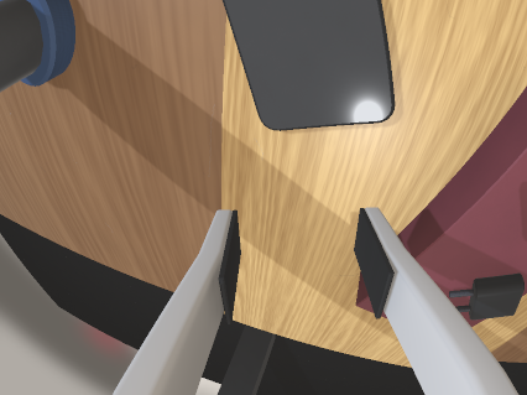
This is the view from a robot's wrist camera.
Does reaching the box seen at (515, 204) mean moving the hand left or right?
Right

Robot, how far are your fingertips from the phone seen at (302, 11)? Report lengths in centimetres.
10.1 cm

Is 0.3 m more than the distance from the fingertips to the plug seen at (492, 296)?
Yes

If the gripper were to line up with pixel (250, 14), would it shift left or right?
Left

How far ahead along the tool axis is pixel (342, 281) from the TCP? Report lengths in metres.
0.072 m

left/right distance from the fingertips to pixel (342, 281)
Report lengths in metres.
Right: 0.047 m

